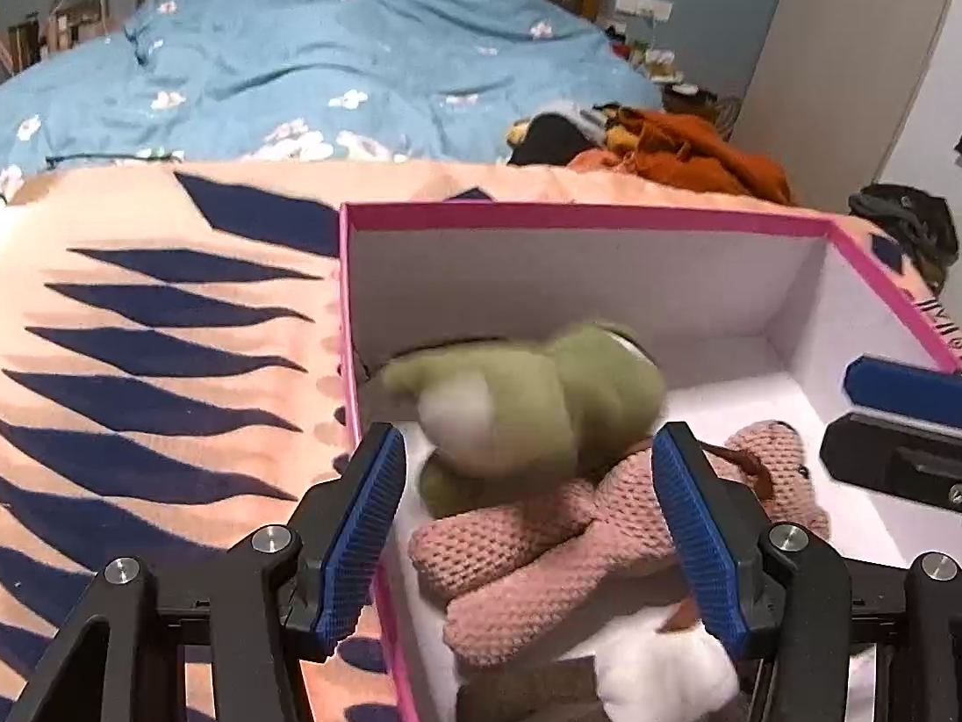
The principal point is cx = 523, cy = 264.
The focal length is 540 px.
How is the green plush toy positioned relative to the camera? Give its x, y, z in centimeters, where the axes are x right, y down, z forward. -> -0.6, 4.5, 19.3
